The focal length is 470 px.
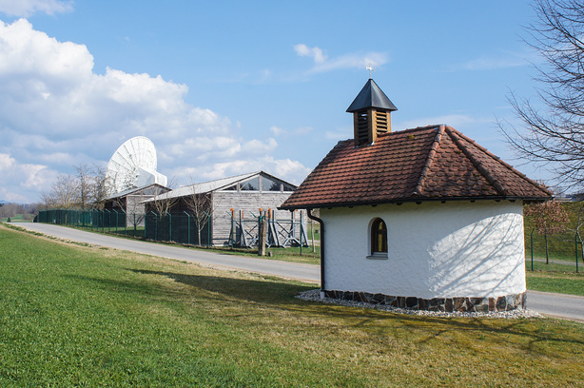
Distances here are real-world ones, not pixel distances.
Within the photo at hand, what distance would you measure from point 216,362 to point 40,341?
253cm

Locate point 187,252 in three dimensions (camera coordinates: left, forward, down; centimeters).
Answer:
(585, 2660, 327)

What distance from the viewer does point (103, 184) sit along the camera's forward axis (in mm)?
56749

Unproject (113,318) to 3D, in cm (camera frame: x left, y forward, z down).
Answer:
(317, 846, 220)

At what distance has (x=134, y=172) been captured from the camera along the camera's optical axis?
176 ft

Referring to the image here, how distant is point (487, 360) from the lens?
7.27m

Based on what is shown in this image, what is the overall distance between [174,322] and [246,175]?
25.3 m

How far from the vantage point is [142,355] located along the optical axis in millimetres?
6497

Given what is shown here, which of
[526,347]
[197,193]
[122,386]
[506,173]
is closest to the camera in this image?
[122,386]

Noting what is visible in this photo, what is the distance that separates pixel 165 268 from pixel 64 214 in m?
45.8

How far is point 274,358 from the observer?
6.82m

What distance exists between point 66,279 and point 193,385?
26.0 ft

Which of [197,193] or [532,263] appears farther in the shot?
[197,193]

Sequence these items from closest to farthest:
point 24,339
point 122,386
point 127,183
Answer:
point 122,386
point 24,339
point 127,183

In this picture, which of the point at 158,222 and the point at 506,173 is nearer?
the point at 506,173

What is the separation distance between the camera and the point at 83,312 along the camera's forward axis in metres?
8.64

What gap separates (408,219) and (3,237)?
2050 centimetres

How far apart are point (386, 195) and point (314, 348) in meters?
4.38

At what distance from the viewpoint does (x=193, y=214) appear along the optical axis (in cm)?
3385

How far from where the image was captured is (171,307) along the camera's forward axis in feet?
32.7

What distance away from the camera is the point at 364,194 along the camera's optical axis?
11.3 m

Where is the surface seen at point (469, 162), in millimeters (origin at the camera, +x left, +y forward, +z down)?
(-4104, 11000, -743)

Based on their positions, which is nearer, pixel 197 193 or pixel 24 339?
pixel 24 339
